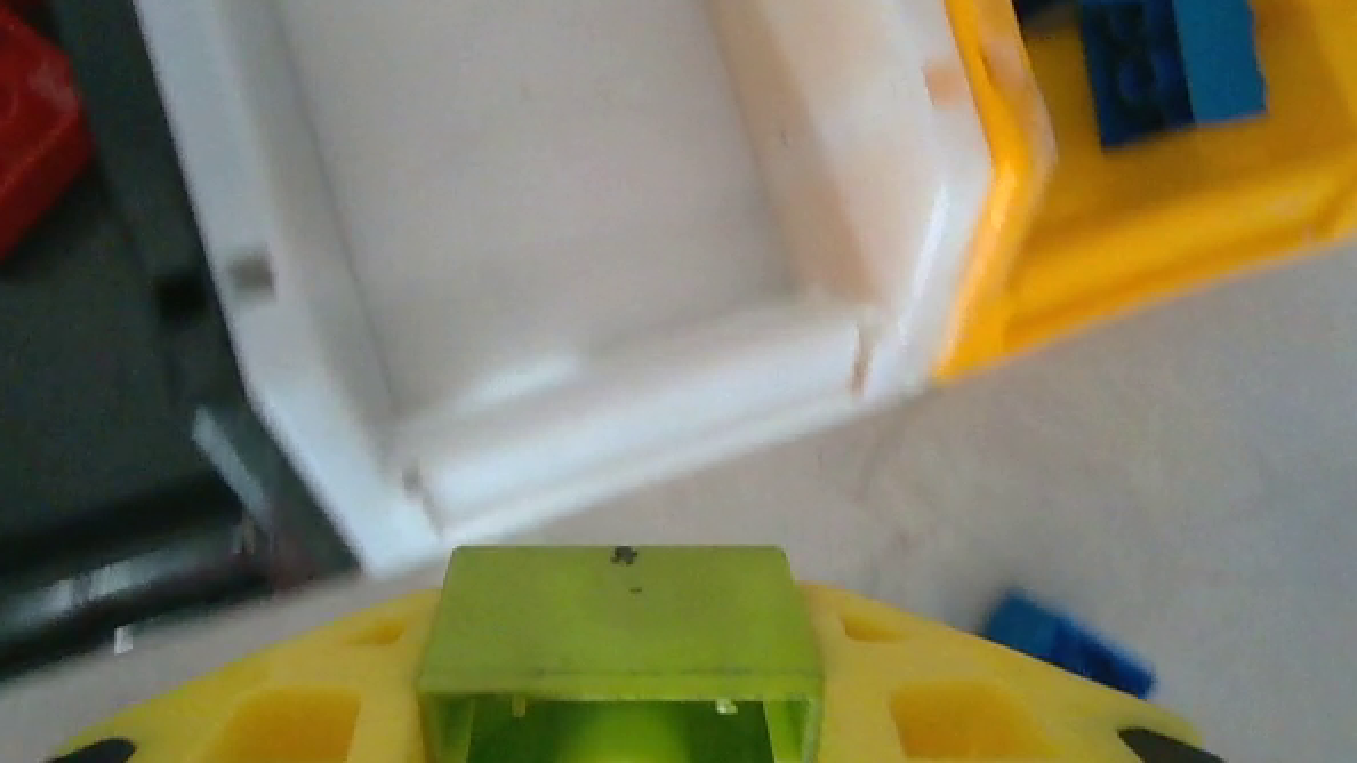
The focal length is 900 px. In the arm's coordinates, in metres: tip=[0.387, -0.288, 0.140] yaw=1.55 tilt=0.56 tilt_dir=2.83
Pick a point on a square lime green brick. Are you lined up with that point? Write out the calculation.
Square lime green brick: at (617, 695)
Going straight down, the gripper lands at: (620, 639)
Gap right in the picture ≈ -0.005 m
Gap up in the picture ≈ 0.004 m
Picture right, in the arm's axes = (cos(yaw), sin(yaw)) = (cos(1.55), sin(1.55)) = (0.021, 1.000)
Picture up, in the arm's axes = (-sin(yaw), cos(yaw)) = (-1.000, 0.021)
Move = gap right × picture right + gap up × picture up = -0.005 × (0.021, 1.000) + 0.004 × (-1.000, 0.021) = (-0.004, -0.005) m
Goal = tip + move = (0.387, -0.288) + (-0.004, -0.005) = (0.383, -0.293) m
Distance to move = √((-0.004)² + (-0.005)²) = 0.006 m
Lined up (within 0.02 m)? 0.006 < 0.02, so yes
